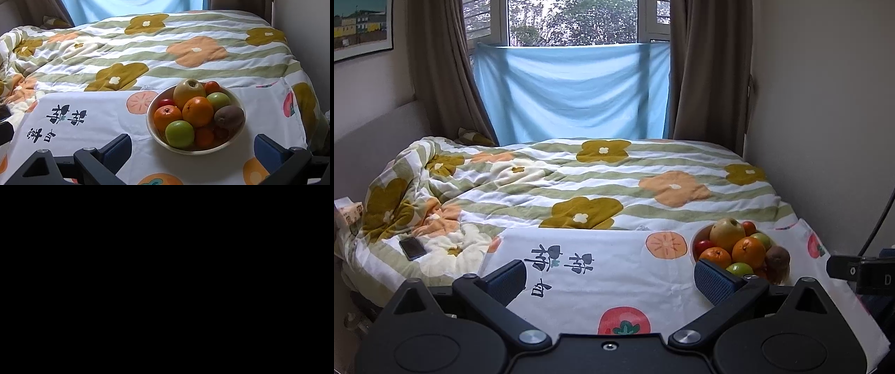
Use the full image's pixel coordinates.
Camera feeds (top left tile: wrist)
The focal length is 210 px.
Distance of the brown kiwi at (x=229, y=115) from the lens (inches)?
It's 15.0 in away.
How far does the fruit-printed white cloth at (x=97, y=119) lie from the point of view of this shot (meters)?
It's roughly 0.467 m from the lens.
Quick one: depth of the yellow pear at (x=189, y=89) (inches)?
Its depth is about 17.2 in.
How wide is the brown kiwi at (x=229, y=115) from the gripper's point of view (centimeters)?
Something like 5.3 cm.
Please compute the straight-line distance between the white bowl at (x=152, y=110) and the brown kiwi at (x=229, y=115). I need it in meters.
They're about 0.163 m apart.
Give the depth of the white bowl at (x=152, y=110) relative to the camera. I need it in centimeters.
Approximately 44.1 cm.
